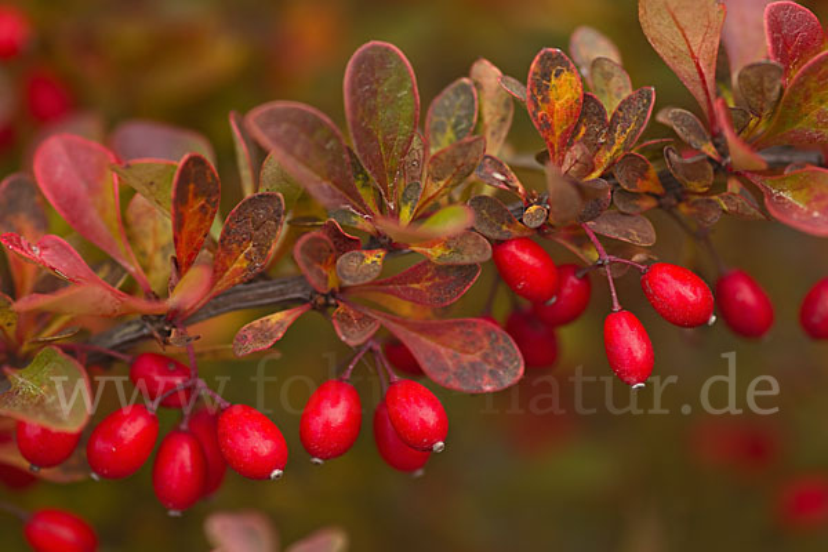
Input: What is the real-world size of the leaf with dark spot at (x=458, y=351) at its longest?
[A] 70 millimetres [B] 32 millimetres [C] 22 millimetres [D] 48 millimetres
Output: C
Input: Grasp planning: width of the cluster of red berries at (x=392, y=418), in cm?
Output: 1.8 centimetres.
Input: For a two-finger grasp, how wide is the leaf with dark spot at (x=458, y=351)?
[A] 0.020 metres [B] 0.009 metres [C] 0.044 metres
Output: B
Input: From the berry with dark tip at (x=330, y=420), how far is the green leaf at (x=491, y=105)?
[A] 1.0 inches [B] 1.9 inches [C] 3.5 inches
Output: B
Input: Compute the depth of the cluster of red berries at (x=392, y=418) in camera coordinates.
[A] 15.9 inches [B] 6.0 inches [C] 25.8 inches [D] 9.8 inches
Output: B
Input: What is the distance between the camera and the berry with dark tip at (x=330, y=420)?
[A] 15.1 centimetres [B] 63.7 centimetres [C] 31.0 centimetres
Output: A
